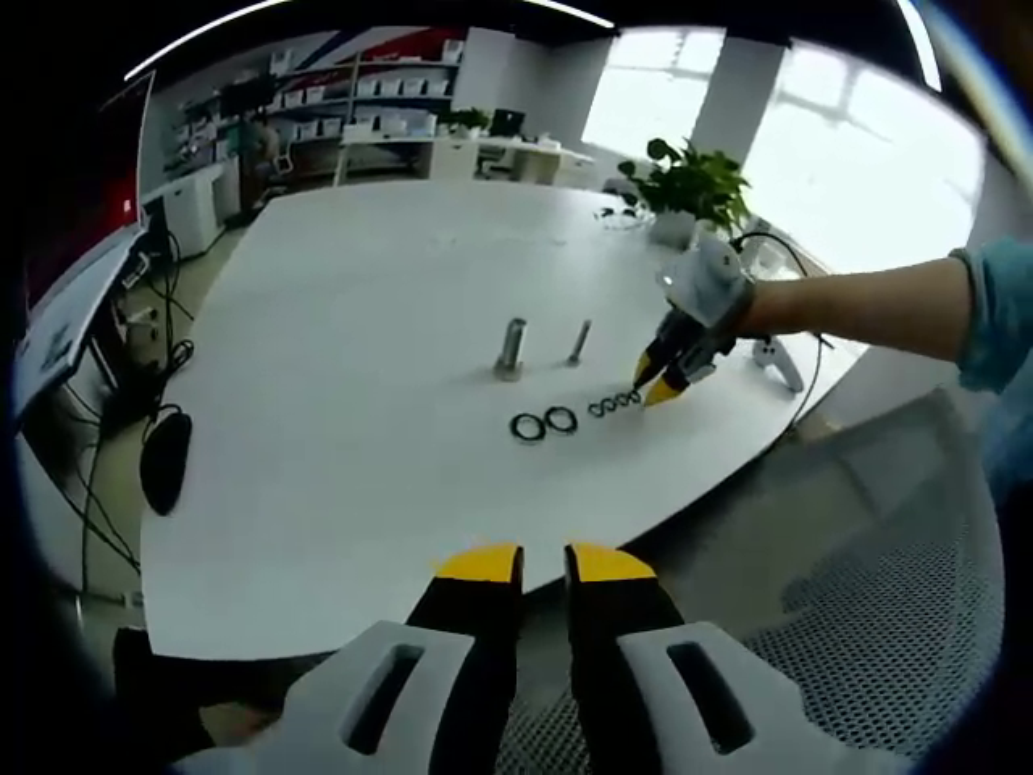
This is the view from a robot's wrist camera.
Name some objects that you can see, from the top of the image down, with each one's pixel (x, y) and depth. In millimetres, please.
1. black computer monitor: [506, 123]; 2989 mm
2. green potted plant: [467, 123]; 2600 mm
3. white desk: [443, 157]; 2428 mm
4. green potted plant: [685, 188]; 794 mm
5. white game controller: [770, 351]; 524 mm
6. small metal bolt: [507, 367]; 366 mm
7. white desk: [384, 381]; 331 mm

